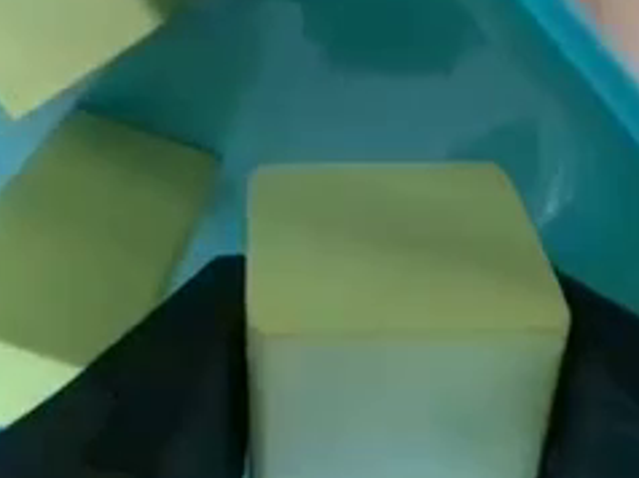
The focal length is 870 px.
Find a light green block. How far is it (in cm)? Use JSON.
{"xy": [401, 328], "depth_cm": 8.0}
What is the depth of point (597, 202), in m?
0.146
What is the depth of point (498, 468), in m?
0.087
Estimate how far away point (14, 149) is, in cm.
15.7
